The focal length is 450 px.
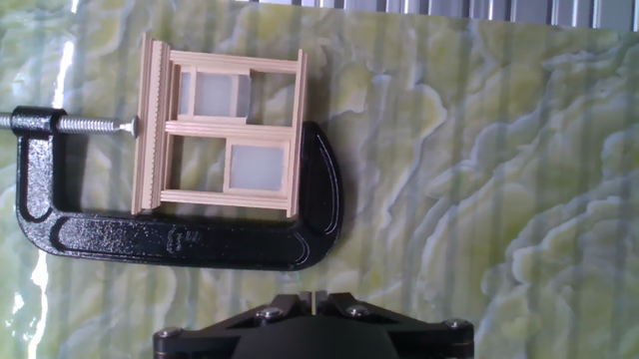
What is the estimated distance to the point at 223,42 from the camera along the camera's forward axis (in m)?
0.425

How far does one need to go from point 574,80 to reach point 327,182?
0.828 ft

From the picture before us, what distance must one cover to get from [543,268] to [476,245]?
66 mm

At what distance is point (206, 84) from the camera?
0.415 m

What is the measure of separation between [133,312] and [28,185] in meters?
0.148

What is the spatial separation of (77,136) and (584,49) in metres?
0.483

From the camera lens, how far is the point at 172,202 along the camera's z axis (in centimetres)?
42.0

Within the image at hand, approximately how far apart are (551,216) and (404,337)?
1.186 feet

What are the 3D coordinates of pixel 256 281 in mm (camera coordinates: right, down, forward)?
(-63, 101, 427)

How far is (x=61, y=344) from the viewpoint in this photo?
42.5 cm

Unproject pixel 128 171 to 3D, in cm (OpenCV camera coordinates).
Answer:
(-18.3, -0.4, 42.6)

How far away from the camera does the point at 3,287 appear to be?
0.425 meters

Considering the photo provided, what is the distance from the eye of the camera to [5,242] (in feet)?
1.393

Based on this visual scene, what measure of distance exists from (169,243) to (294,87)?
184 millimetres

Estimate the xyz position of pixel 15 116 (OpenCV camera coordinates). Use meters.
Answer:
(-0.269, -0.052, 0.396)

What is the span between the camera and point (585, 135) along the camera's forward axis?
42.7 centimetres

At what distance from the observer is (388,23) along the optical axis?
42.5cm

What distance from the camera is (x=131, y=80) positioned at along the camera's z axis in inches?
16.74
